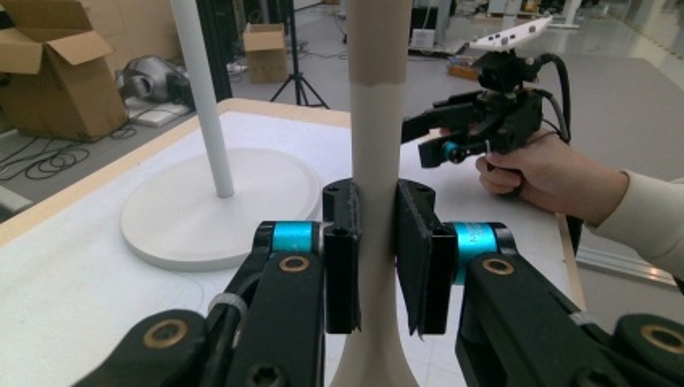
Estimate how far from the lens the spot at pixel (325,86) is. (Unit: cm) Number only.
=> 256.7
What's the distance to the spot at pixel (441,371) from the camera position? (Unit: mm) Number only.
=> 232
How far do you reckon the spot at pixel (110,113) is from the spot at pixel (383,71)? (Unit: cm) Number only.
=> 237.8
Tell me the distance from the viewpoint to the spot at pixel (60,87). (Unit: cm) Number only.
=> 172.7
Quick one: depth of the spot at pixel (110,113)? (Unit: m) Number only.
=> 1.997
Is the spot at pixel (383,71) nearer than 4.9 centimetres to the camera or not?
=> no
